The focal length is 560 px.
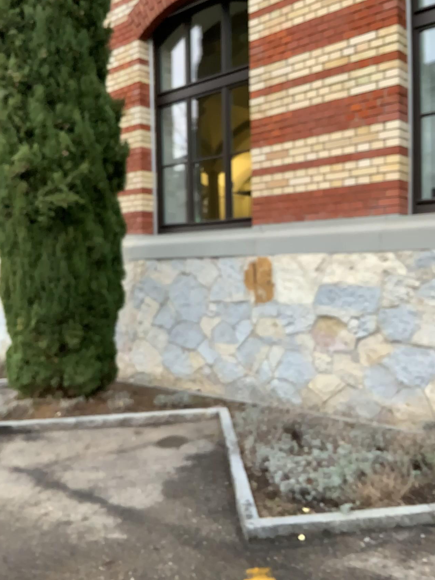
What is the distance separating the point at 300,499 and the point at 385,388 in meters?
1.75

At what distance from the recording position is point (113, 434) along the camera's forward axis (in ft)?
16.0

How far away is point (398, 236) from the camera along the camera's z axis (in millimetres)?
4504

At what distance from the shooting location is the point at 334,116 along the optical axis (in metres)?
4.93

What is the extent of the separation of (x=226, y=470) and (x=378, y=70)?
3440 mm

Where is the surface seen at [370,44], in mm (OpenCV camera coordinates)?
(1302, -2089, 4675)

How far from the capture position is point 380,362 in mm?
4642

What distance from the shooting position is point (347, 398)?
15.9ft

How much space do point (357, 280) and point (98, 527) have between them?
9.25 ft

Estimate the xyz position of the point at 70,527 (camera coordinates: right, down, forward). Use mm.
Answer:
(-828, 1331, 3174)

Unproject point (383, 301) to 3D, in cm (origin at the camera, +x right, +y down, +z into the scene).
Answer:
(137, 9, 460)

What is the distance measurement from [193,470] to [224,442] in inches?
21.5

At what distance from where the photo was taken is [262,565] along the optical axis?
2.66 metres

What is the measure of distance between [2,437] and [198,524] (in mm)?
2573

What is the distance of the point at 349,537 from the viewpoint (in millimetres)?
2867

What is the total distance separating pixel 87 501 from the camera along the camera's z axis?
11.5 ft

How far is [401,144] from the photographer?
4.51 meters

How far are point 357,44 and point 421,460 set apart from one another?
3.44 m
